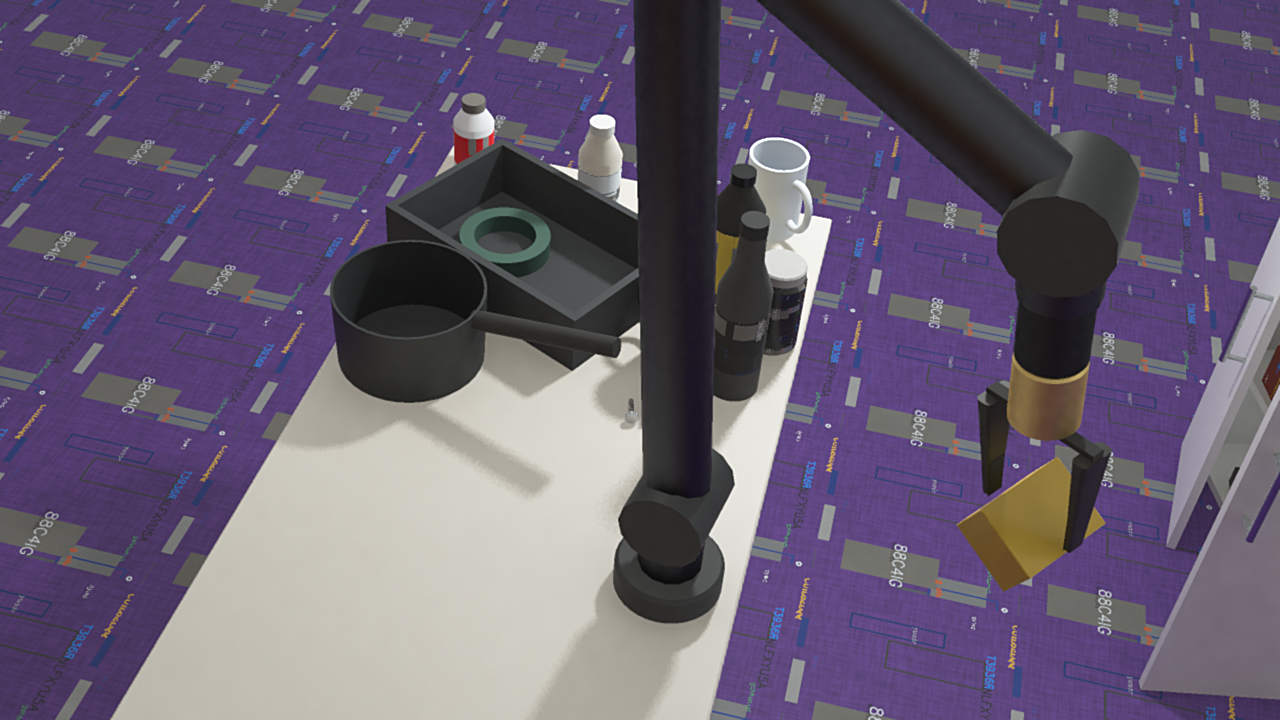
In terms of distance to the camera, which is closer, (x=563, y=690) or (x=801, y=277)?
(x=563, y=690)

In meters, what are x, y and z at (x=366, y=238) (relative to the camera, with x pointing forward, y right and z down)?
(2.909, -0.518, -0.230)

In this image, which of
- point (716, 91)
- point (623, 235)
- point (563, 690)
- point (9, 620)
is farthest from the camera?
point (9, 620)

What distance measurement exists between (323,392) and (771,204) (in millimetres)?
600

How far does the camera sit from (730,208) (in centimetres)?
175.5

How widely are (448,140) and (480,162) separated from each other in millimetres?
1292

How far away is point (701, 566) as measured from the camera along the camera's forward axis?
1490 millimetres

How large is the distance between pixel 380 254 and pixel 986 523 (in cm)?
79.4

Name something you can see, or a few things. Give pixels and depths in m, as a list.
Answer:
- jar [785,299]: 1.715 m
- pot [424,306]: 1.795 m

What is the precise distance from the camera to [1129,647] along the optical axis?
7.560ft

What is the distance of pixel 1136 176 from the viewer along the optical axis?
42.56 inches

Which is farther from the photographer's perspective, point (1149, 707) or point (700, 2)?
point (1149, 707)

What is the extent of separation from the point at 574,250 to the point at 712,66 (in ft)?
2.58

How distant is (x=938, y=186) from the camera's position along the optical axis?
3.17 metres

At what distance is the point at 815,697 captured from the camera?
2.20 metres

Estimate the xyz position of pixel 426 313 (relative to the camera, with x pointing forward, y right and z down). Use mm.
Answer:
(1786, -248, -54)

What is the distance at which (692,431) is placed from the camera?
134.2 centimetres

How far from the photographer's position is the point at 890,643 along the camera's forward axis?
227.9cm
